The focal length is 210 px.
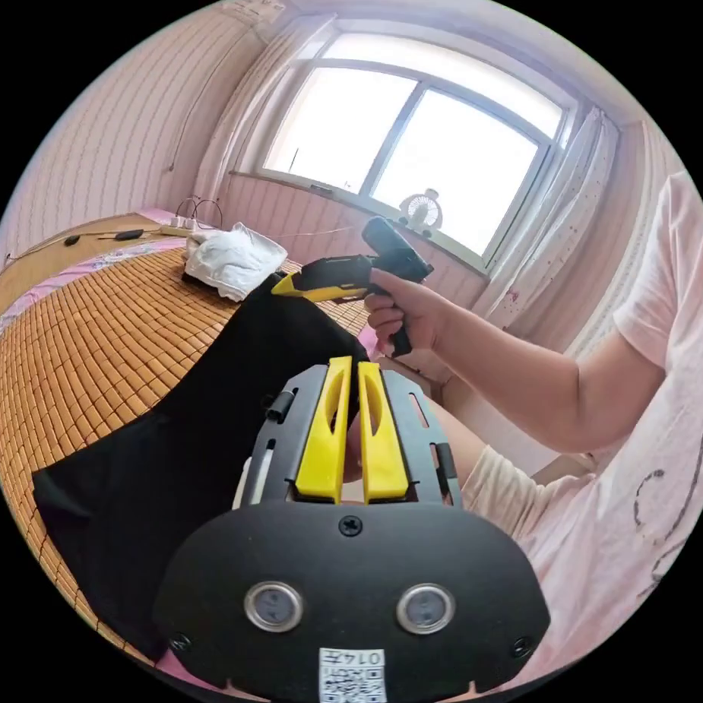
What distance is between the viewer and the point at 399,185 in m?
1.146

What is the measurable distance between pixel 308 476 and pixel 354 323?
2.183 ft

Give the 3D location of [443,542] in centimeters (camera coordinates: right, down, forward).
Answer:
(2.3, 4.8, 3.8)

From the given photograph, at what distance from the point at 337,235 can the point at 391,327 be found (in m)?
1.312

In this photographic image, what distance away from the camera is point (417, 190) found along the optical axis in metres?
1.133

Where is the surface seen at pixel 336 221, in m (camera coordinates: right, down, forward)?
(-0.107, -0.860, 1.275)

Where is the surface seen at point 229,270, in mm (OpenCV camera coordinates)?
(-348, -231, 530)

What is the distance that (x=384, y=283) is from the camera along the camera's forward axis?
23.3 cm

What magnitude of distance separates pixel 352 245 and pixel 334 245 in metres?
0.128

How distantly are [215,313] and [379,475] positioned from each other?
555mm

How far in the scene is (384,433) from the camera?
0.255 feet

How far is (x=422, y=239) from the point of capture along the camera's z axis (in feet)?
3.982

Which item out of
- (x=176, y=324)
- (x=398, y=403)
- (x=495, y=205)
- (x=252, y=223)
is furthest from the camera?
(x=252, y=223)

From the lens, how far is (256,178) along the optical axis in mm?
1205

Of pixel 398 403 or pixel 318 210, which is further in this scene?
pixel 318 210

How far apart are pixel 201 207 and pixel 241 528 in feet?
6.498

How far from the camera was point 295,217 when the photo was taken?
131.3cm

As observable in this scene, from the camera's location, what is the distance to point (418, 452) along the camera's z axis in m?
0.070

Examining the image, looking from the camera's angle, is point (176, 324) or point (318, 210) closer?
point (176, 324)

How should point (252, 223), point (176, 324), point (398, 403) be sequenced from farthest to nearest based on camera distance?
point (252, 223) → point (176, 324) → point (398, 403)

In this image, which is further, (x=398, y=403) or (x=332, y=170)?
(x=332, y=170)

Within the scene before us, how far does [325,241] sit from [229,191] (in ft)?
3.147

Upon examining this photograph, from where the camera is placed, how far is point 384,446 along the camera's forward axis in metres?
0.073
